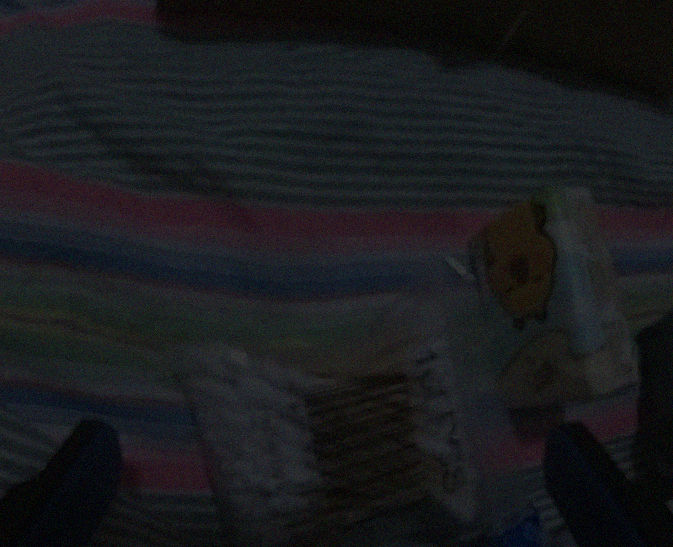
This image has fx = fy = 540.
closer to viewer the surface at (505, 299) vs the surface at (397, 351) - The surface at (397, 351).
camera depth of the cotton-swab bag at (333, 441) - 12 cm.
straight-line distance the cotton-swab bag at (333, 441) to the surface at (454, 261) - 9 cm.
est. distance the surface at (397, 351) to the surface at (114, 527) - 8 cm.
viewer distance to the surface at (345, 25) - 20 cm.
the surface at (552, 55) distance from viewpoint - 21 cm.
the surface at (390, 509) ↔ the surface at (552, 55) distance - 20 cm.
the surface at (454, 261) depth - 18 cm.
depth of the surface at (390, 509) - 12 cm.
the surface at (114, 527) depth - 11 cm.
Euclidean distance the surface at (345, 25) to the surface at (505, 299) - 12 cm.
